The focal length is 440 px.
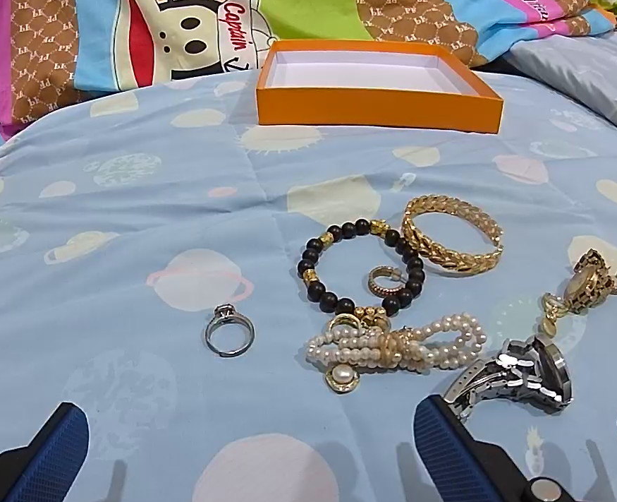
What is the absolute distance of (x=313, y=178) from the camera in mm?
270

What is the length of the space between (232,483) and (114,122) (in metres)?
0.347

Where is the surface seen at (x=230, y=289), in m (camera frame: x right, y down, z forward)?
(-0.035, 0.018, 0.195)

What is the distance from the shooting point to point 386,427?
14.2 cm

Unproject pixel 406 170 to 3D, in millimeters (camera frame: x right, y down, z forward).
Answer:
(63, -51, 270)

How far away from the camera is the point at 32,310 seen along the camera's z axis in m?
0.182

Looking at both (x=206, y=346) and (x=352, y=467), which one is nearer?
(x=352, y=467)

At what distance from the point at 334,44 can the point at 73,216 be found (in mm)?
374

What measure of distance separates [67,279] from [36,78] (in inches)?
17.18

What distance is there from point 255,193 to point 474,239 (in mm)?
129

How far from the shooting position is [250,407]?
148 mm

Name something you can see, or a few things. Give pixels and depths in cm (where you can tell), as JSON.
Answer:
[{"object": "blue bedsheet", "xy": [121, 216], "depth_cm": 24.4}, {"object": "orange box", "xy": [379, 114], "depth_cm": 33.3}, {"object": "silver ring", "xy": [228, 331]}]

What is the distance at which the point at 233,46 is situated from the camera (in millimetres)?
501

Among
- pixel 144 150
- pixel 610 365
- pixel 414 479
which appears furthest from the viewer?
pixel 144 150

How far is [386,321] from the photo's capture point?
0.172 metres

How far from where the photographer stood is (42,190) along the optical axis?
0.276 metres

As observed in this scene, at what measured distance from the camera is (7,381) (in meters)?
0.149

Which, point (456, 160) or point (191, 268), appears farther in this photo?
point (456, 160)
